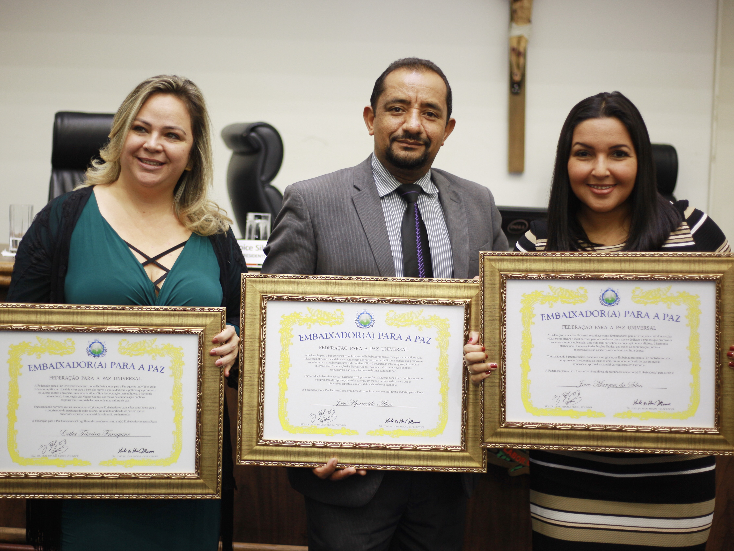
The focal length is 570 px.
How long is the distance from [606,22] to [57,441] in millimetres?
4313

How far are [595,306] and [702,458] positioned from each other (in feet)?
1.50

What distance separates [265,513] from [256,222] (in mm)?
1119

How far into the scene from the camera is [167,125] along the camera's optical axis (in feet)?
4.12

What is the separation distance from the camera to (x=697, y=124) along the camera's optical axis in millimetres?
4183

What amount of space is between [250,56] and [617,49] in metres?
2.61

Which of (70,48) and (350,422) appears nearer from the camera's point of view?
(350,422)

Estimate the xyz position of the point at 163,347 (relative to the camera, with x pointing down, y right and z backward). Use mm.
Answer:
(143, -403, -1125)

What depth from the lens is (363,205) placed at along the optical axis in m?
1.29

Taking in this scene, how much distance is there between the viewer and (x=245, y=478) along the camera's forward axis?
1884 millimetres

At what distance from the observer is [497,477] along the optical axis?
1.87 metres

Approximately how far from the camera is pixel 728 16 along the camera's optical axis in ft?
13.4

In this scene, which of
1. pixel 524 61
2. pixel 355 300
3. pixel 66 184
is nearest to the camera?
pixel 355 300

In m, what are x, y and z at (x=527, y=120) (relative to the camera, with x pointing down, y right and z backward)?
(-1.13, 1.16, -4.20)

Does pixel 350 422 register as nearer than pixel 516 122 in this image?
Yes

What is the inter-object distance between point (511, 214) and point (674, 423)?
48.7 inches

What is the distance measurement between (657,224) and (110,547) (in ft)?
4.48

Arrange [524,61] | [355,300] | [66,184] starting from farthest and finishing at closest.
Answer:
1. [524,61]
2. [66,184]
3. [355,300]

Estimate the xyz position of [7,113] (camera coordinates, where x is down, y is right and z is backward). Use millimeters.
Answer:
(-1202, -2666, -4187)

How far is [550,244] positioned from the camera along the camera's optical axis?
4.39ft

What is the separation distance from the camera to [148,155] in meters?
1.25

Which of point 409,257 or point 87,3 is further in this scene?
point 87,3

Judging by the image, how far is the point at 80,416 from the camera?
1.11m
